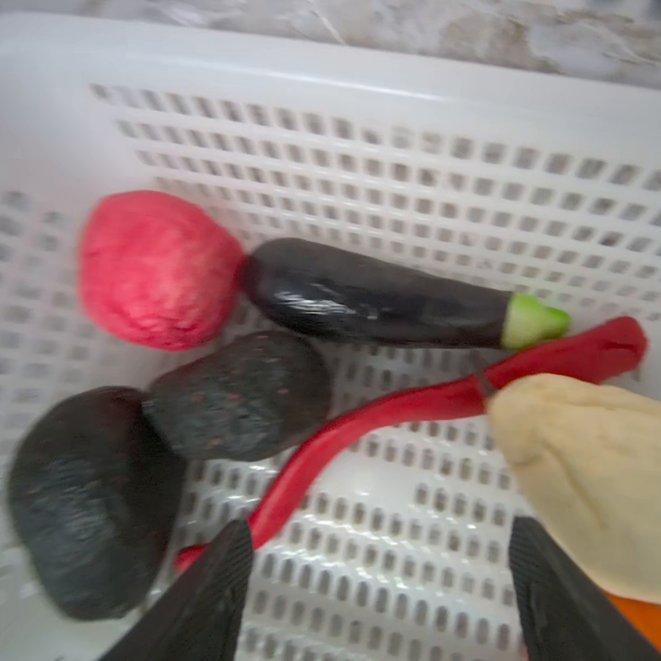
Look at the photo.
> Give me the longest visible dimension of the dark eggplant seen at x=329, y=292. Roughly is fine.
About 141 millimetres
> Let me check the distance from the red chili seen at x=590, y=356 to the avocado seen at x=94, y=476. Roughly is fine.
About 215 millimetres
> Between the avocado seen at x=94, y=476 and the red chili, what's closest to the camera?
The avocado
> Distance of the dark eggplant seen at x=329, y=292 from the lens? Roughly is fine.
About 166 millimetres
